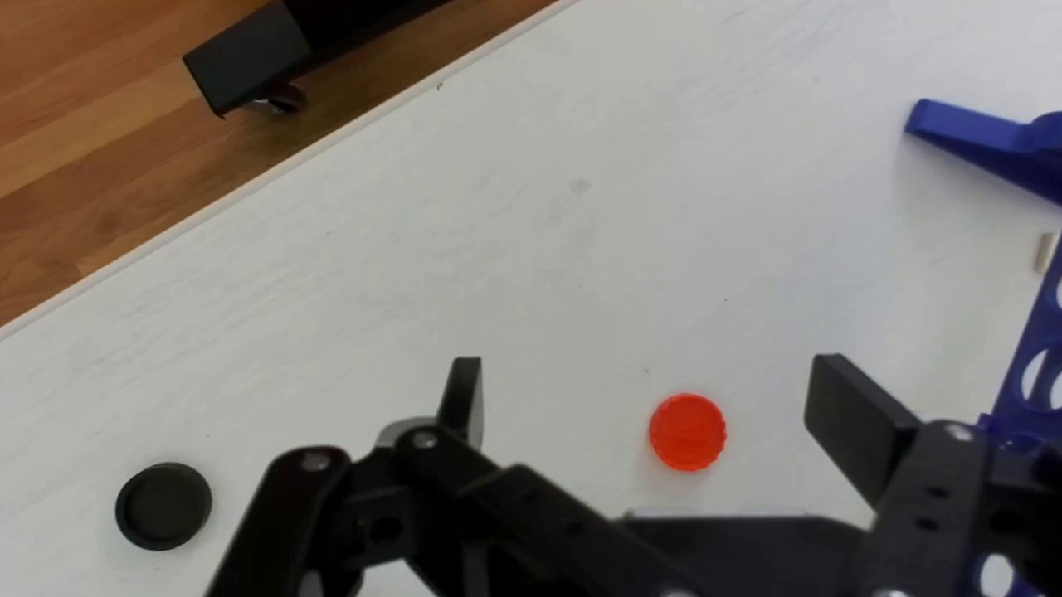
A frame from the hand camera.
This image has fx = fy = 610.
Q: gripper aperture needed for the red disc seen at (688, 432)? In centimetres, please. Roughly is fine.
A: Something like 3 centimetres.
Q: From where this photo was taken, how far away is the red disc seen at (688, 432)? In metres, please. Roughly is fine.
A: Estimated at 0.25 metres.
